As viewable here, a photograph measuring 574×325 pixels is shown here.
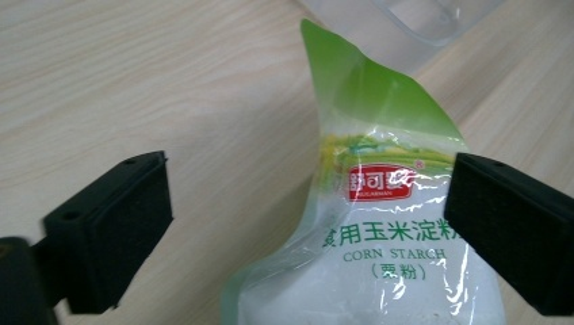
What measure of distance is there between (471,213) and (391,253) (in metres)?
0.057

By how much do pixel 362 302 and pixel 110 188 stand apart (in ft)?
0.351

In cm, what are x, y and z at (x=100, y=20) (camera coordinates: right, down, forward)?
(-11.8, -9.0, 18.4)

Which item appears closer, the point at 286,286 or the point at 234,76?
the point at 286,286

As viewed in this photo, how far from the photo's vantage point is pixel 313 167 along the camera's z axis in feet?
0.593

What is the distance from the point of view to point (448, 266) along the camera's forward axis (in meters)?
0.133

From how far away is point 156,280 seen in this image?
14.1 centimetres

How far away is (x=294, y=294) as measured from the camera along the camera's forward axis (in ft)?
0.414

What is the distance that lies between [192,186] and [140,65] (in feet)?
0.276

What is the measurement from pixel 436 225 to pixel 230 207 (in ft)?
0.345

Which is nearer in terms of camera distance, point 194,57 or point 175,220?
point 175,220

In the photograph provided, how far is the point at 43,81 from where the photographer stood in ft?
0.533

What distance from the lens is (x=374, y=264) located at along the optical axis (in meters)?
0.132

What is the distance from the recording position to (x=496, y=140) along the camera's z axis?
0.731 feet

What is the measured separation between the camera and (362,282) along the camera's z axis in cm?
12.9

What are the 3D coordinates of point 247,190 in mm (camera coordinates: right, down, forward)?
(-23, 16, 166)

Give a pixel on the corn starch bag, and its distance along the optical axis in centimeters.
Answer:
[378, 224], 14.3 centimeters

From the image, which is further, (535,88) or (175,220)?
(535,88)
